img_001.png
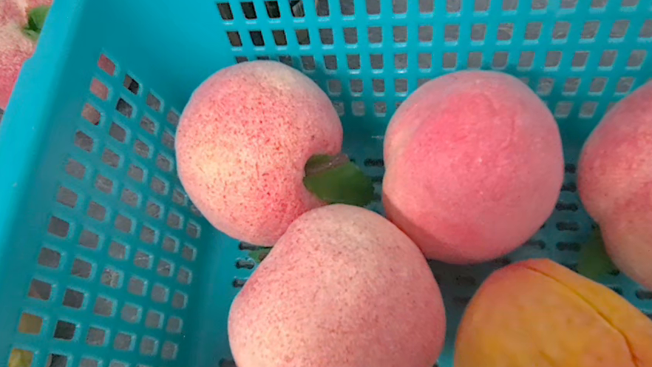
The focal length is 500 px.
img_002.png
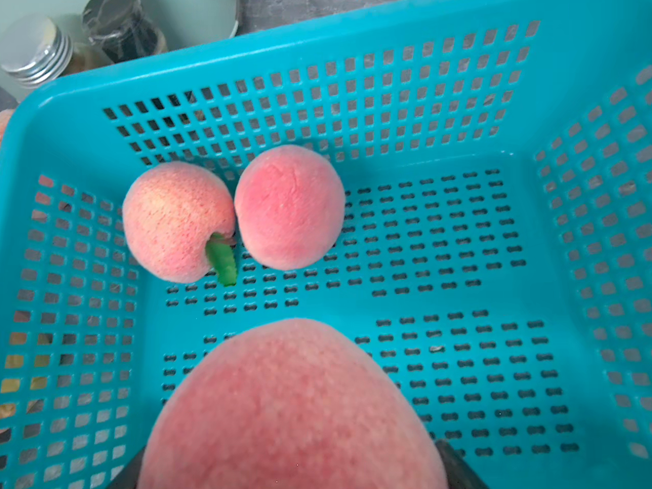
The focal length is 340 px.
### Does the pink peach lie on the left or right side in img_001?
right

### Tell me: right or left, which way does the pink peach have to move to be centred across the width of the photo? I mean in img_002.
right

